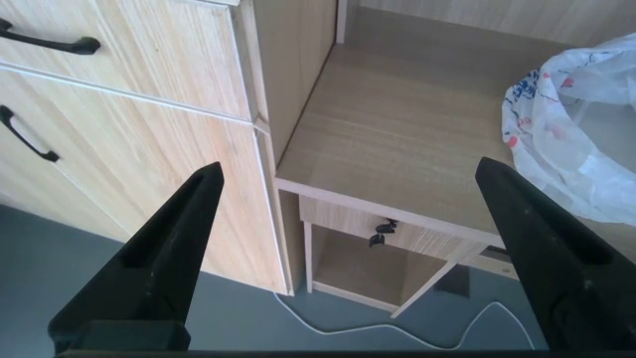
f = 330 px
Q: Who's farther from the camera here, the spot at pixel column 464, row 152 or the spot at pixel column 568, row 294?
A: spot at pixel column 464, row 152
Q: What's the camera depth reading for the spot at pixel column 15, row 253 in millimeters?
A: 1074
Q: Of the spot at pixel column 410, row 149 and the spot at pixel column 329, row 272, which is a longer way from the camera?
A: spot at pixel column 329, row 272
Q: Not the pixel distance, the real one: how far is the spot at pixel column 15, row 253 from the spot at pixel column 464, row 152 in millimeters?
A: 1404
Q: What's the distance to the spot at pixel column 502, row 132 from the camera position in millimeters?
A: 491
